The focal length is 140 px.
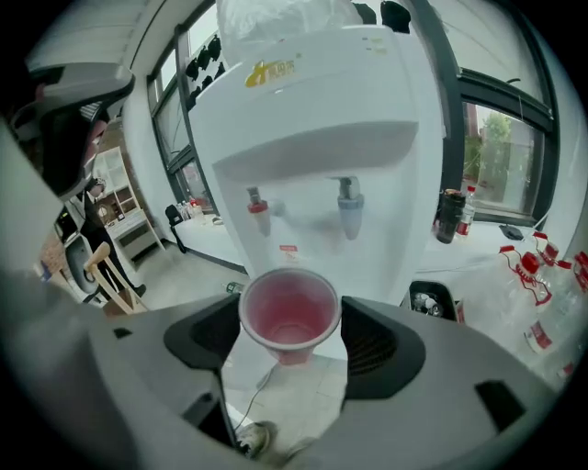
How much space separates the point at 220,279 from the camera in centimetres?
105.2

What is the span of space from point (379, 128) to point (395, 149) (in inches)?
1.03

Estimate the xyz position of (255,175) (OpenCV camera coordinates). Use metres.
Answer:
(-0.058, -0.081, 0.188)

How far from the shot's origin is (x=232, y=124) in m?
0.13

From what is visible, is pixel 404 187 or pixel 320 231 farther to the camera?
pixel 320 231

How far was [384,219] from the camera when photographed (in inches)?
6.21

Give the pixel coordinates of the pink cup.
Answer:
[289,313]

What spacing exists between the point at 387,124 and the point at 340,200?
8.1cm

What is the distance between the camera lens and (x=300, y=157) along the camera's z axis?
0.498 ft

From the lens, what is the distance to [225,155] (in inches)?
6.01

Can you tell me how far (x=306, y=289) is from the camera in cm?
9.7

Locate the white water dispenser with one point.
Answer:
(350,120)

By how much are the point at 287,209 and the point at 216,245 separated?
1.08 meters

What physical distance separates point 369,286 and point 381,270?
0.157ft

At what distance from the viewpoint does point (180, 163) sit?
3.839 feet

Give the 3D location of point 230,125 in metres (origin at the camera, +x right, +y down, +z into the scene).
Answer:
(-0.076, -0.124, 0.129)

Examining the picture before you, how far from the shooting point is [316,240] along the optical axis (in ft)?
0.71

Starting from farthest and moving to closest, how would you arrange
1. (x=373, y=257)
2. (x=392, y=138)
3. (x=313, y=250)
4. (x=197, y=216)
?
(x=197, y=216)
(x=313, y=250)
(x=373, y=257)
(x=392, y=138)

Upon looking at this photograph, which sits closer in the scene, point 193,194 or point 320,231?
point 320,231
